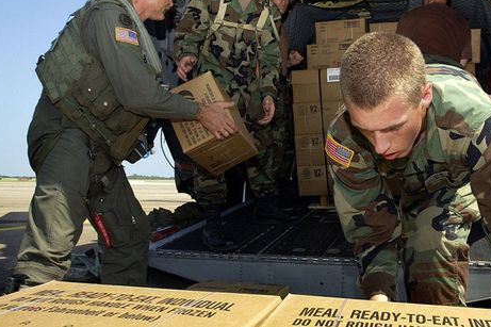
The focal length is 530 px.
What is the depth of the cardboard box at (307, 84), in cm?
424.2
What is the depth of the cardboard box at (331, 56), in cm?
443.4
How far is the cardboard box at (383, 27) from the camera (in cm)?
444.9
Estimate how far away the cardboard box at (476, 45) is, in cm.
432.0
